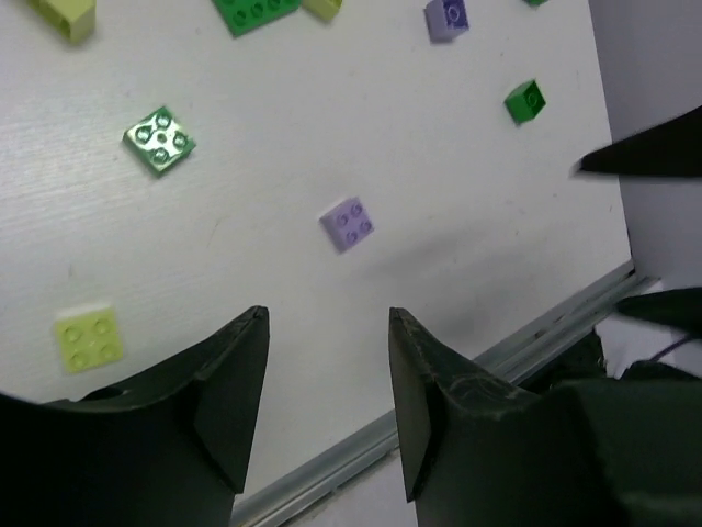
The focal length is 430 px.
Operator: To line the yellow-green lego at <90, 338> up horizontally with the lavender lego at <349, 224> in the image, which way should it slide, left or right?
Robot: right
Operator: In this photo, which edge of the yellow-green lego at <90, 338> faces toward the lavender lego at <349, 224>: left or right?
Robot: right
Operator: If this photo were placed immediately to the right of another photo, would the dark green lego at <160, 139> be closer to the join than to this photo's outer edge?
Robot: yes
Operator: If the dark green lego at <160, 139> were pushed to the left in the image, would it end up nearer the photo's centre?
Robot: no
